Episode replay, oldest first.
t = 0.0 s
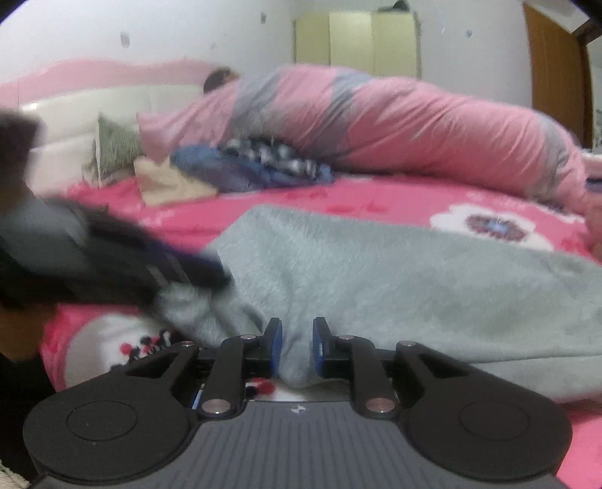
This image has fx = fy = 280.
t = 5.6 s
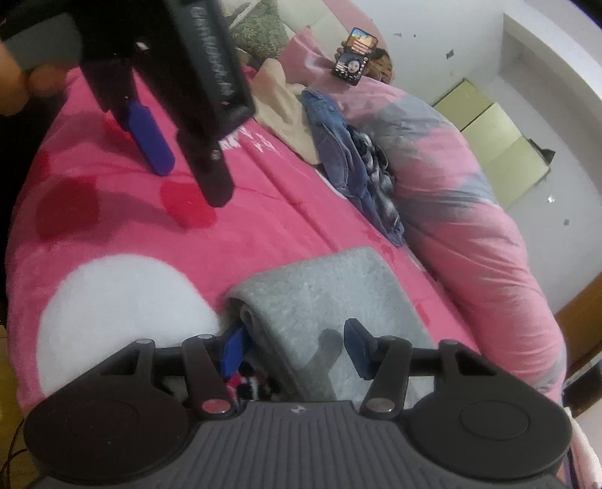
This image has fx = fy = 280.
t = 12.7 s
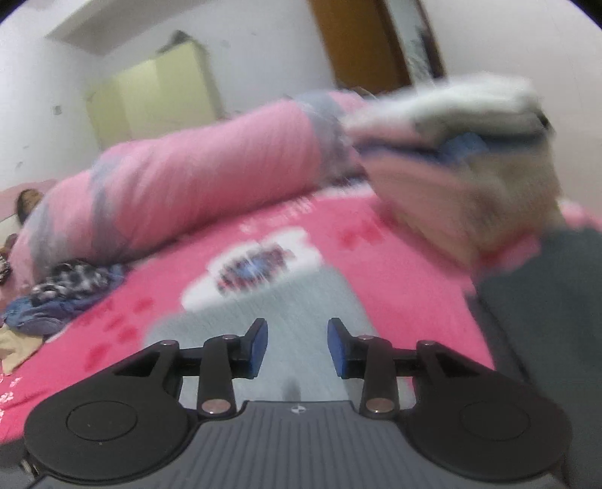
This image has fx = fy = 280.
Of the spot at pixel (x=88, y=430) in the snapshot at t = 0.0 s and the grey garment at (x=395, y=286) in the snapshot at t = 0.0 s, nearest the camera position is the spot at pixel (x=88, y=430) in the snapshot at t = 0.0 s.
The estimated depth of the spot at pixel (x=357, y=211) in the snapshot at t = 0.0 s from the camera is 49.6 centimetres.
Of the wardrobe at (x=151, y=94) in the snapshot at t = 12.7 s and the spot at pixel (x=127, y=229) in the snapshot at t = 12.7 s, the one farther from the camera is the wardrobe at (x=151, y=94) in the snapshot at t = 12.7 s.
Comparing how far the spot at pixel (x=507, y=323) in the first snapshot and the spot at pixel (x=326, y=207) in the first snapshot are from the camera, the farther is the spot at pixel (x=326, y=207) in the first snapshot.
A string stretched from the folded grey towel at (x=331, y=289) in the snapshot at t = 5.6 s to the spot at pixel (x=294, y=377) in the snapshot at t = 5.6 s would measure 8.7 centimetres.
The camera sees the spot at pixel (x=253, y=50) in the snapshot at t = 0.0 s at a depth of 162.0 centimetres.
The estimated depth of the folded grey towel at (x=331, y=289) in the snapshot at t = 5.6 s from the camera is 20.5 centimetres.
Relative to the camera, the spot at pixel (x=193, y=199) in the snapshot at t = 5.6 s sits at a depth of 19.1 centimetres.
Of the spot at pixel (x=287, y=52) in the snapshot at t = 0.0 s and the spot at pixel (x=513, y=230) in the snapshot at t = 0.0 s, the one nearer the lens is the spot at pixel (x=513, y=230) in the snapshot at t = 0.0 s.
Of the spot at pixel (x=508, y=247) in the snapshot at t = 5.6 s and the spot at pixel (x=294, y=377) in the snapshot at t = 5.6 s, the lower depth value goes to the spot at pixel (x=294, y=377) in the snapshot at t = 5.6 s.
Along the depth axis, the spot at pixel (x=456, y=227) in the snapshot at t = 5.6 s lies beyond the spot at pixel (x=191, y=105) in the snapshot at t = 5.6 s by 54.3 centimetres.
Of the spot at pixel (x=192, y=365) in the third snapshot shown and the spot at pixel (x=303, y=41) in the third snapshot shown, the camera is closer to the spot at pixel (x=192, y=365) in the third snapshot shown.
